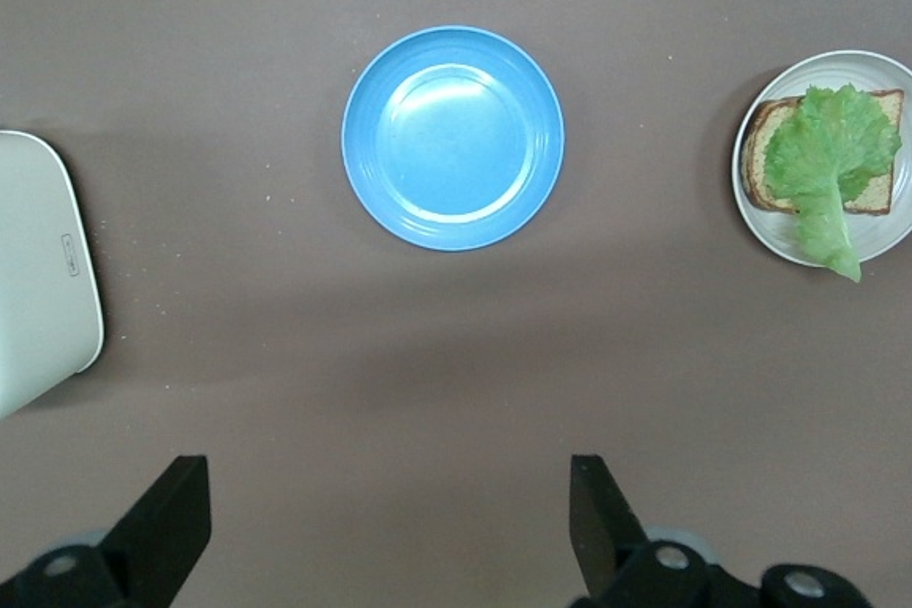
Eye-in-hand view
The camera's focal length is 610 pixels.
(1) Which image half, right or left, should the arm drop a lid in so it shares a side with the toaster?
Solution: left
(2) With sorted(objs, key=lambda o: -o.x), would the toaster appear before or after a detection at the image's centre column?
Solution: after
